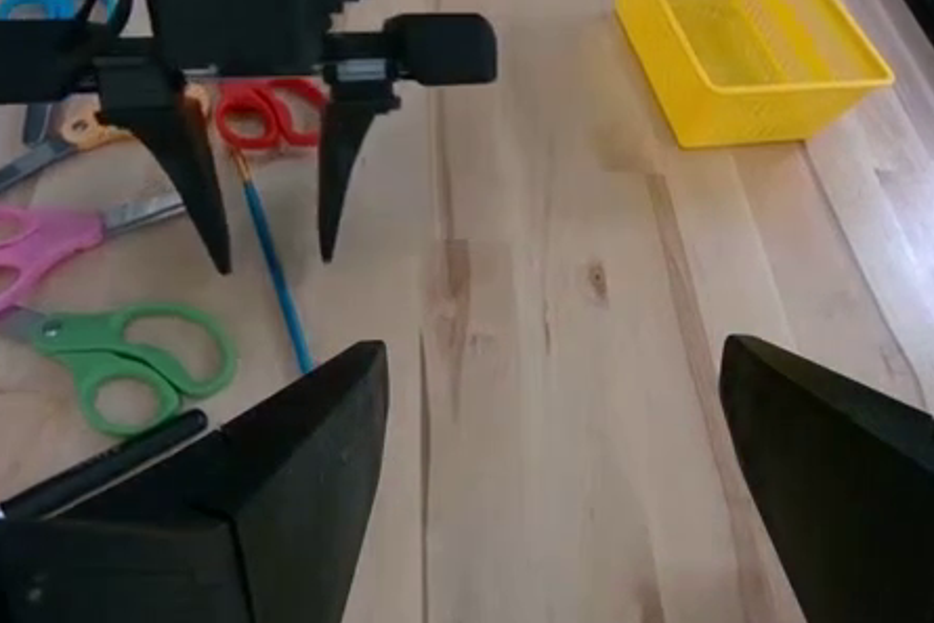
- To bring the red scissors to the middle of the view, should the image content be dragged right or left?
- right
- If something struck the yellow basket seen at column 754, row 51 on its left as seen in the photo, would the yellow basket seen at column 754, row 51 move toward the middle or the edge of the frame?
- the edge
